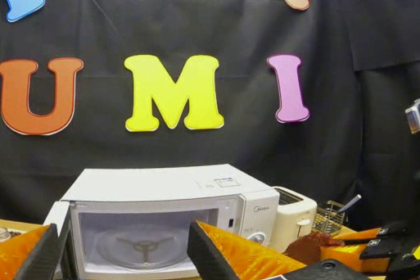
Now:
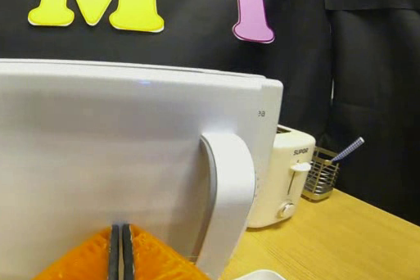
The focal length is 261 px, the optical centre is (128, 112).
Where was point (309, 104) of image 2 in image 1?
[341, 159]
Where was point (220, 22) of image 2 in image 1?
[266, 111]
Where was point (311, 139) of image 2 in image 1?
[314, 204]
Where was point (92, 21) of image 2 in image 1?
[172, 125]
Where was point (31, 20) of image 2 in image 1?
[128, 127]
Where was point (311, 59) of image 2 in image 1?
[343, 119]
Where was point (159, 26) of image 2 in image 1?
[220, 123]
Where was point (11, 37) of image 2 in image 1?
[114, 140]
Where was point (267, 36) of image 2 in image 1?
[303, 114]
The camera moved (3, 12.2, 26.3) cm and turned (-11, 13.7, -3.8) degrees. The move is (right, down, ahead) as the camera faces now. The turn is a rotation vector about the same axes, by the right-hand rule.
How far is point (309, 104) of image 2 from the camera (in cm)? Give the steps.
Match in image 1: (341, 159)
Lens distortion: too large to triangulate
Estimated depth ~ 70.8 cm
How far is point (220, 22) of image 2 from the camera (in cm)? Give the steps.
Match in image 1: (266, 111)
Lens distortion: too large to triangulate
Estimated depth ~ 63.1 cm
